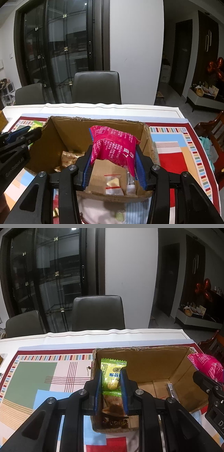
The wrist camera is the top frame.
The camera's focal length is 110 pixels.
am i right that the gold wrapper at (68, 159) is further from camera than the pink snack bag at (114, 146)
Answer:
Yes
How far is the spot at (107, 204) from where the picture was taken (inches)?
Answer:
7.4 inches
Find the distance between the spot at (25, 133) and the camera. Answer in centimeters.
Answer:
11.5 centimeters
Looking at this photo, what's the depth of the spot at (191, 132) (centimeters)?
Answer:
38.1 centimeters
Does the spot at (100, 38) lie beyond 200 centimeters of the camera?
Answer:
No
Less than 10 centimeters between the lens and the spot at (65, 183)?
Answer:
Yes
